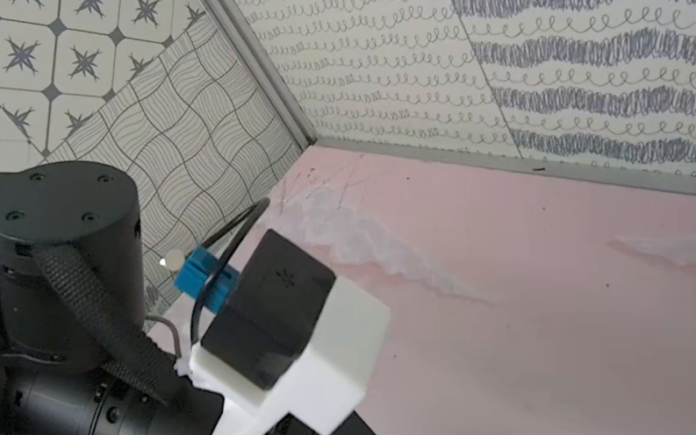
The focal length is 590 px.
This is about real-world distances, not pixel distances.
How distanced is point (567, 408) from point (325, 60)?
0.509 metres

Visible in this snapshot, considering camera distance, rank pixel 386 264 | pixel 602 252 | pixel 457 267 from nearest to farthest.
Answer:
pixel 602 252 < pixel 457 267 < pixel 386 264

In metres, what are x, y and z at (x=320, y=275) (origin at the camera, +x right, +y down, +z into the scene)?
(-0.009, 0.015, 0.177)

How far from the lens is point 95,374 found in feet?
0.778

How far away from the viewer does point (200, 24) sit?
2.794 ft

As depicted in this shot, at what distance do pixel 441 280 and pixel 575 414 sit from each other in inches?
7.15

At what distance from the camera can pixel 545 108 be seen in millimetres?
631

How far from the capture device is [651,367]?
0.471 metres

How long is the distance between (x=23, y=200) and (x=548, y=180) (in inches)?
21.51

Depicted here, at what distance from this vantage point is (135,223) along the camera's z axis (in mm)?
219

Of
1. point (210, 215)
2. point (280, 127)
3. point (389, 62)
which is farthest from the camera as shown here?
point (280, 127)

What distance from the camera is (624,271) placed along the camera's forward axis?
534mm

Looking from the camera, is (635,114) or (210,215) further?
(210,215)

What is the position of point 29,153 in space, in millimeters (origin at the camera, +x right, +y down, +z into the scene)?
(-420, -80, 716)

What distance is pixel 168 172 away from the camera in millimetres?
854

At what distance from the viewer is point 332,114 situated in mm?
914

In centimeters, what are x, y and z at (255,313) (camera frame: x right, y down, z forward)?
(-2.6, 2.3, 15.9)

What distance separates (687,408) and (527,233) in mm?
204

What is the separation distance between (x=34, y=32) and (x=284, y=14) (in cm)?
33.3

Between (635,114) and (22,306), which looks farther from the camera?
(635,114)

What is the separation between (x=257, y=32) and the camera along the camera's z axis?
2.851ft

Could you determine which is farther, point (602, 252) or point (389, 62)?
point (389, 62)

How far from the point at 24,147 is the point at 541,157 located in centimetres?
63.2
